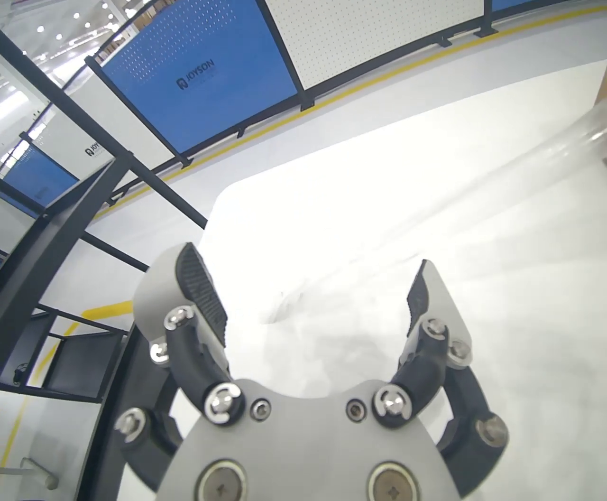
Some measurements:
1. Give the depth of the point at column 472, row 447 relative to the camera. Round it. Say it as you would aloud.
Six centimetres.
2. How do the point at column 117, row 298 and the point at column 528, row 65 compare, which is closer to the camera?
The point at column 528, row 65.
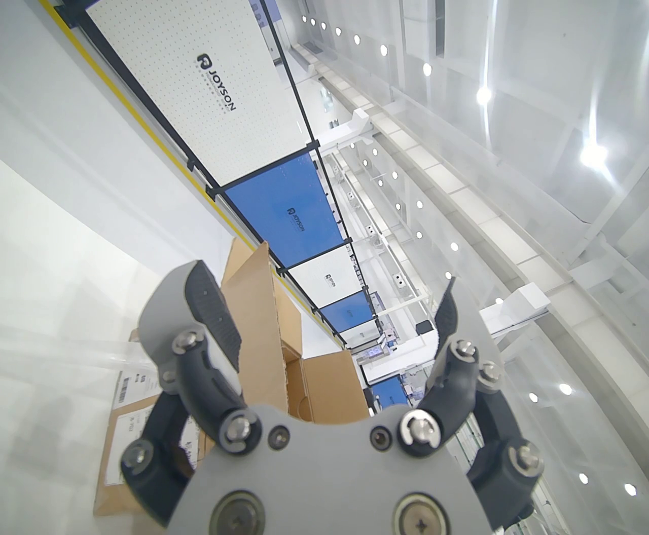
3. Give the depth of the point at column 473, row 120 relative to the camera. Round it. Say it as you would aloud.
Seven hundred seventy-one centimetres.
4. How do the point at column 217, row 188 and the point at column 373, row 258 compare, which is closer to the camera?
The point at column 217, row 188.
